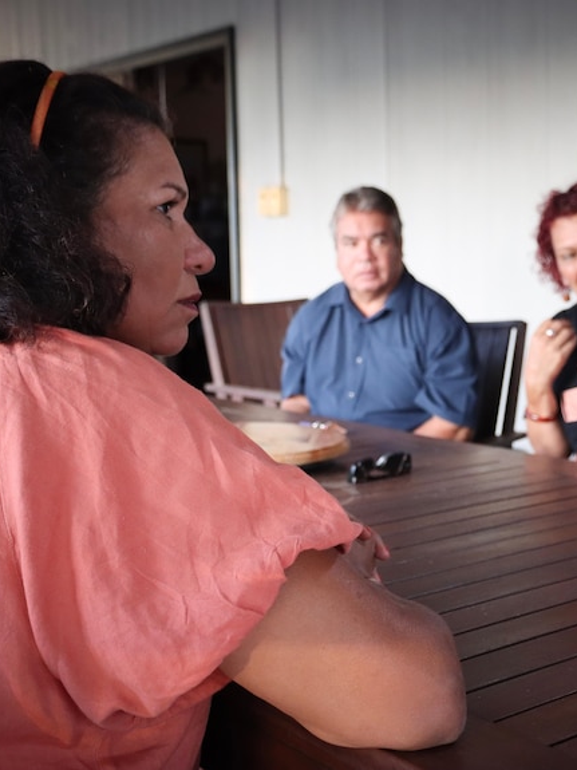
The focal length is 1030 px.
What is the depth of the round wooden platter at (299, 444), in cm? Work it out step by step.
Endpoints: (241, 431), (346, 431)
Real span ≈ 20.4 cm
Span in the image = 346 - 241 = 105 px
Distance = focal length · real span / span in the image = 1030 · 20.4 / 105 = 200.1 cm
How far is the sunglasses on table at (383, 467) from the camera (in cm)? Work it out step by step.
Endpoints: (348, 473), (412, 461)
Real span ≈ 11.9 cm
Span in the image = √((412 - 348)² + (473 - 461)²) = 65 px
Distance = focal length · real span / span in the image = 1030 · 11.9 / 65 = 188.6 cm
